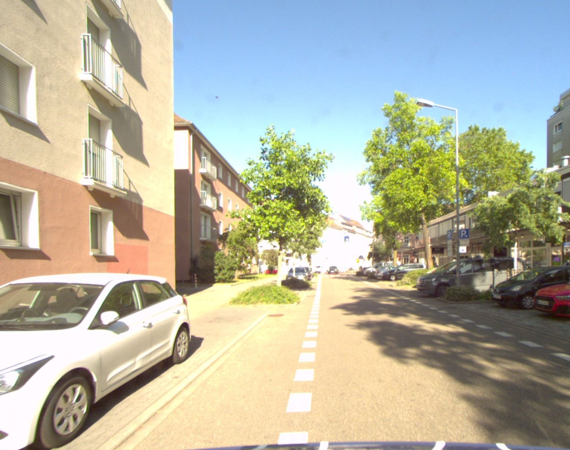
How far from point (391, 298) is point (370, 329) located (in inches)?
351

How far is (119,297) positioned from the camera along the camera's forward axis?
14.9 feet

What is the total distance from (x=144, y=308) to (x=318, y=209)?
12.2 metres

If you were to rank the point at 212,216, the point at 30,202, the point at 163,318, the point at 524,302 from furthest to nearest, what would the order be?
the point at 212,216
the point at 524,302
the point at 30,202
the point at 163,318

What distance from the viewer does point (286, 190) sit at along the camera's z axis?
18.0 metres

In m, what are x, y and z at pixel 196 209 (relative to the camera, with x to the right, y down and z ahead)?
(-6.76, -1.09, 28.79)

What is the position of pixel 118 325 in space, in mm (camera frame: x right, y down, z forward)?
(-2180, 1358, 4723)

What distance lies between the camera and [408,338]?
7327 mm

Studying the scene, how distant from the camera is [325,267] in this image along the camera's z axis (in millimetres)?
71919

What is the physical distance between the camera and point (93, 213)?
11.0 meters

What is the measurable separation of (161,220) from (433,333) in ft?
37.4

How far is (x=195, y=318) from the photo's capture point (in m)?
11.1

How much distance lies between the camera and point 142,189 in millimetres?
13493

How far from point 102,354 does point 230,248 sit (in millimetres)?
27760

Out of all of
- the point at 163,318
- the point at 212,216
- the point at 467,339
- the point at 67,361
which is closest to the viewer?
the point at 67,361

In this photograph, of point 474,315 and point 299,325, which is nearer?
point 299,325

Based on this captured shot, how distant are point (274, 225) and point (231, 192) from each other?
1018 inches

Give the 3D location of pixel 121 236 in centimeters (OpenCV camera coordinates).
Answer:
(-521, 45, 1192)

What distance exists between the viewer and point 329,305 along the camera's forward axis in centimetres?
1411

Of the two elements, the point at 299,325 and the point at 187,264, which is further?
the point at 187,264

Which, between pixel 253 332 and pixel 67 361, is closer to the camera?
pixel 67 361

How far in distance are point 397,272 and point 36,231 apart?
29.8 metres

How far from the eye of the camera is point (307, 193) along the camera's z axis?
15.6 meters
